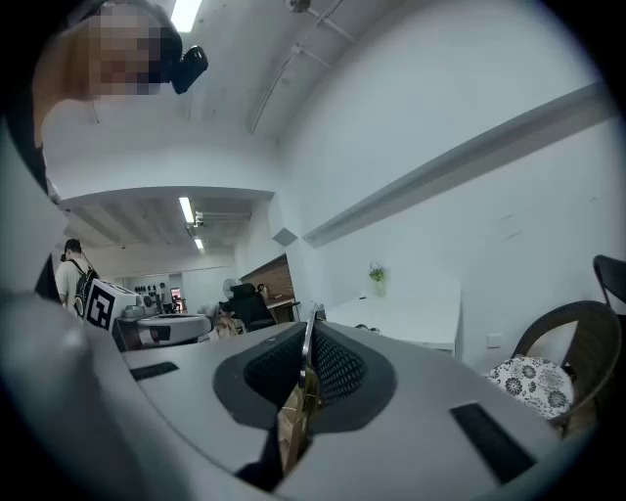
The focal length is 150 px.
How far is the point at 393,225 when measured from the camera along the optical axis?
1014 mm

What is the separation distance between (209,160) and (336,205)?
5.223 feet

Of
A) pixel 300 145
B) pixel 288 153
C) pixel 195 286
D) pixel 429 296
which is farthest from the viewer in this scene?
pixel 195 286

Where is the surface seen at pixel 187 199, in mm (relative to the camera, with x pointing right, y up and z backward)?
(-2481, 967, -2325)

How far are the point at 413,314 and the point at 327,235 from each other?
3.772 ft

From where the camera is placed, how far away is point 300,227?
172.3cm

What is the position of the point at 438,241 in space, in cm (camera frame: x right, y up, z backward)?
(79.7, 4.3, -77.1)

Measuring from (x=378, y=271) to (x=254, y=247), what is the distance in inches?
126.31

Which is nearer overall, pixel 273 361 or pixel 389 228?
pixel 273 361

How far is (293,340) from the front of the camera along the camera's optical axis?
0.081 meters

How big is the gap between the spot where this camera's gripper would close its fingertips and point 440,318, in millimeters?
738

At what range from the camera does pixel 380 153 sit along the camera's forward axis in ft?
2.808

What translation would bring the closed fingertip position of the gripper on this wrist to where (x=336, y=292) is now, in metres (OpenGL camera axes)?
(0.269, -0.426, -1.450)

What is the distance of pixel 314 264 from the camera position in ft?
5.694

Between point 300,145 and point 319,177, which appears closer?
point 319,177

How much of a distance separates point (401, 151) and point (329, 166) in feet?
2.185

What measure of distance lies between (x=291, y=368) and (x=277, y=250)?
2.503m

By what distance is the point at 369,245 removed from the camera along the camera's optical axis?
1199 millimetres

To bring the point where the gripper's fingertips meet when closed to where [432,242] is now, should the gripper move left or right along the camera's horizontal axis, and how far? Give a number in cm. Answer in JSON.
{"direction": "right", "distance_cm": 78.1}

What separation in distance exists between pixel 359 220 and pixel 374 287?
592 mm

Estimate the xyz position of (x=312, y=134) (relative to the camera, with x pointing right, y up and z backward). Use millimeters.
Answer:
(-4, 1249, -1393)

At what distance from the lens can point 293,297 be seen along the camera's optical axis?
237.4 cm

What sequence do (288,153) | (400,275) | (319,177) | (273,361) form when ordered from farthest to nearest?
1. (288,153)
2. (319,177)
3. (400,275)
4. (273,361)

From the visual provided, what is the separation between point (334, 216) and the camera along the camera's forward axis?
50.42 inches

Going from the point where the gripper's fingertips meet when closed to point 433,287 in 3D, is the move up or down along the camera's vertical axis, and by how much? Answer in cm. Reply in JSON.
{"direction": "down", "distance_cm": 20.8}

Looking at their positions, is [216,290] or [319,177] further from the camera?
[216,290]

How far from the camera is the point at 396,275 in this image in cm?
102.3
